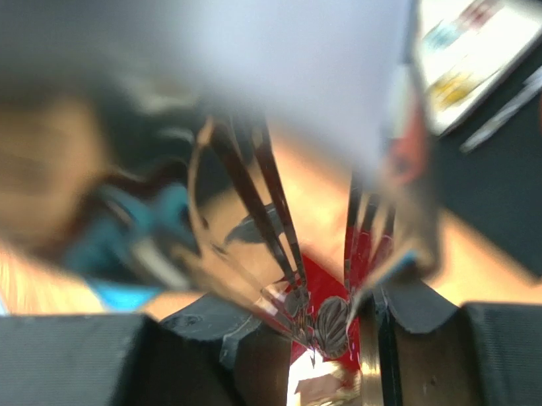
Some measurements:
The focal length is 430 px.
<question>How far off is the spot at <468, 215> from whoever took this picture, in centimeters? Leave out the unit.</question>
<answer>36.9</answer>
<question>Tell me how far into the scene the spot at <437, 103> sits, measured from the camera. (in centimeters) Leave out the unit.</question>
<answer>43.0</answer>
<question>How far back from the lens is the spot at <445, 137>, in centimeters? Leave out the unit.</question>
<answer>41.5</answer>
<question>quick q: the spot at <461, 53> under 60cm from the cam?</question>
<answer>yes</answer>
<question>Tell me how far into the scene the spot at <494, 269> sits, measured from the camera. (in centimeters) Leave out the unit.</question>
<answer>35.0</answer>
<question>Estimate depth: the spot at <333, 404>. (in centimeters) Leave out the unit.</question>
<answer>32.1</answer>
